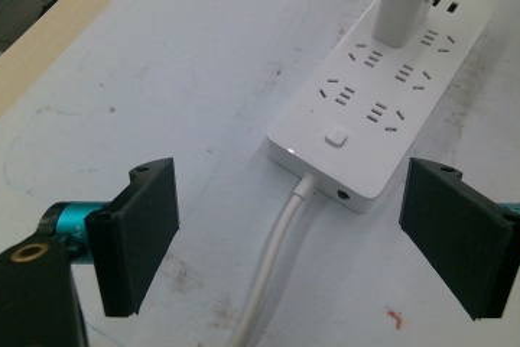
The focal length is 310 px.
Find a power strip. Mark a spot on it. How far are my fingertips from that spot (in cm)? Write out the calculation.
Where the fingertips would meet: at (288, 194), depth ≈ 11.4 cm
Power strip: at (343, 133), depth ≈ 21.1 cm
Forward = object depth - fingertip depth = 21.1 - 11.4 = 9.7 cm
Right of the fingertips ≈ 4.5 cm
Down from the fingertips ≈ -3.4 cm
Total distance = √(forward² + right² + down²) = √(9.7² + 4.5² + (-3.4)²) = 11.2 cm
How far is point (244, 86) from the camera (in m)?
0.273
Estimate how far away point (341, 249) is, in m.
0.211
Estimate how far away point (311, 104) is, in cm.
22.4
